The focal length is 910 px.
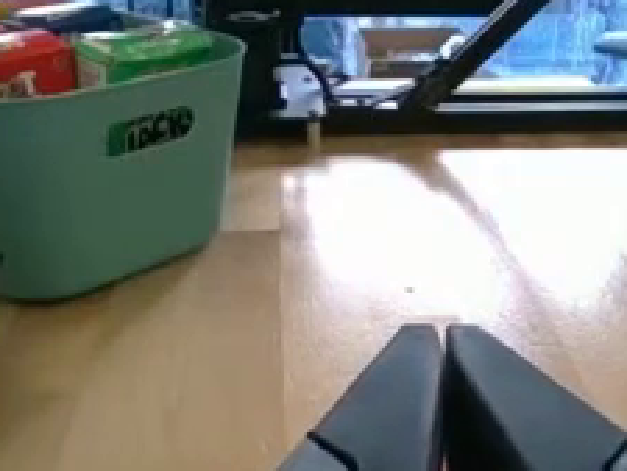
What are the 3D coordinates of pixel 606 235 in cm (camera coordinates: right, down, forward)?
(18.7, 0.0, 56.9)

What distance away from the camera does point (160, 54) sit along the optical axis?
51.2 centimetres

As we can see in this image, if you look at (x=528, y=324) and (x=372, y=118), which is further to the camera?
(x=372, y=118)

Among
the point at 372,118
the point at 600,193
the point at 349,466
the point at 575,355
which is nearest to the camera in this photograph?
the point at 349,466

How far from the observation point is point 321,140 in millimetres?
739

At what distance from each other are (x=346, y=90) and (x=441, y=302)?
1.157 feet

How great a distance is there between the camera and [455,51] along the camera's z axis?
2.539ft

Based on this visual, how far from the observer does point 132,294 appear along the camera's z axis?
1.640 feet

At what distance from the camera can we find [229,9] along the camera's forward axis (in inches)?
27.98

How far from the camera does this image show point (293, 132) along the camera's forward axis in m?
0.76

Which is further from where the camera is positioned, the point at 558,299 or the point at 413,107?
the point at 413,107

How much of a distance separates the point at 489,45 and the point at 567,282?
0.32m

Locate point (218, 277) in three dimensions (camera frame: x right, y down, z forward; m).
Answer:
(-0.053, 0.023, 0.516)

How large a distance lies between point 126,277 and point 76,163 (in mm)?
83

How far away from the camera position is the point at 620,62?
2.842ft

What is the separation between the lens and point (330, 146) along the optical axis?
0.72 m

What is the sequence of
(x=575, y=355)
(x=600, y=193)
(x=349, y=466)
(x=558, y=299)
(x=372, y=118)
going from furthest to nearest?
(x=372, y=118), (x=600, y=193), (x=558, y=299), (x=575, y=355), (x=349, y=466)

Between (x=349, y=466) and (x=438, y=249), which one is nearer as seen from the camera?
(x=349, y=466)

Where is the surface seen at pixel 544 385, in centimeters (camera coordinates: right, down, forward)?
(2.2, 1.4, 8.5)

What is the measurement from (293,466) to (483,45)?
29.04 inches

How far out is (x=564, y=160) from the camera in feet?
2.28

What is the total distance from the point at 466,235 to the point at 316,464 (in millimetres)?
508

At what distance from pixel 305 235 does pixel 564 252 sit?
160 mm
